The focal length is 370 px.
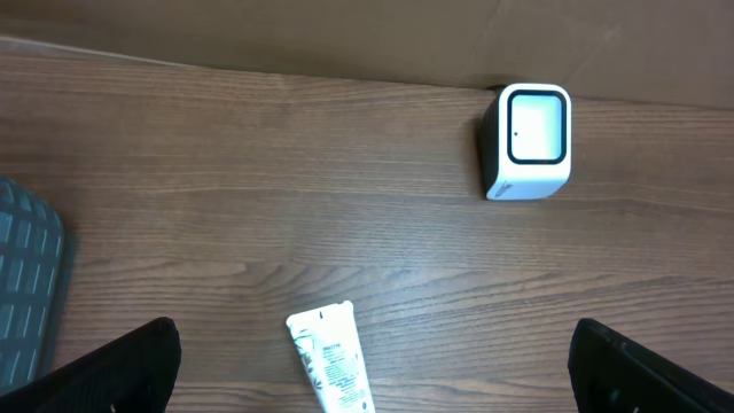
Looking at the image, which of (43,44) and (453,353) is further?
(43,44)

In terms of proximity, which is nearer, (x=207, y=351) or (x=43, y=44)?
(x=207, y=351)

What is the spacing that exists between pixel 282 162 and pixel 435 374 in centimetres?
30.3

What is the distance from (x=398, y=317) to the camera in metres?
0.420

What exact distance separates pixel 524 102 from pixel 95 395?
44.6cm

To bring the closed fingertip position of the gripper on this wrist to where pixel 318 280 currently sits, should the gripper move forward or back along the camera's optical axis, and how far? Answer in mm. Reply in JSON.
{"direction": "forward", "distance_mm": 328}

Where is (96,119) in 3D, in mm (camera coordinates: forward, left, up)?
(451, 334, 108)

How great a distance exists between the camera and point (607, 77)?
1.631ft

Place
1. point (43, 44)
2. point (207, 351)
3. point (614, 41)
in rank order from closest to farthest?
point (207, 351) → point (614, 41) → point (43, 44)

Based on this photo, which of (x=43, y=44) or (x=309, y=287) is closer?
(x=309, y=287)

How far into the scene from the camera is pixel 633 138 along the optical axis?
0.529 metres

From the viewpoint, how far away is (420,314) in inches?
16.67

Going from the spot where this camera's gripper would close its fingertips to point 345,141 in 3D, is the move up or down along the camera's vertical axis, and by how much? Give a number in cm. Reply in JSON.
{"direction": "up", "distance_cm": 11.9}

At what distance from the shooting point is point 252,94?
0.483 metres

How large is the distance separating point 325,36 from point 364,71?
7.3 cm

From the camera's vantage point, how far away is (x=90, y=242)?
408mm

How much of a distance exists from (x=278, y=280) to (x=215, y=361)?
0.104m

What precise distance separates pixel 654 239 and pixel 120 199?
2.184ft

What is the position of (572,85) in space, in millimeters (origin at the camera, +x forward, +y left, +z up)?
(517, -284, 172)

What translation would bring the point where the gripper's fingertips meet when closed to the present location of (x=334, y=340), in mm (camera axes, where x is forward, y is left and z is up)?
(285, 35, -101)

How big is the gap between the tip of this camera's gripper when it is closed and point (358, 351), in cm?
31.3

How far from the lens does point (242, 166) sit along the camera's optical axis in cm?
45.3

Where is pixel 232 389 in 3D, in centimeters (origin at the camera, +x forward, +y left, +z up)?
(38.1, 14.2, -18.7)

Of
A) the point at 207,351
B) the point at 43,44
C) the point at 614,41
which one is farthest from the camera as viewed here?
the point at 43,44

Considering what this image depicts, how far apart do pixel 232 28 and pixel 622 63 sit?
491 mm

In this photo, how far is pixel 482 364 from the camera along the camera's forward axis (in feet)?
1.359

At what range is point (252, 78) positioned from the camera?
0.490 meters
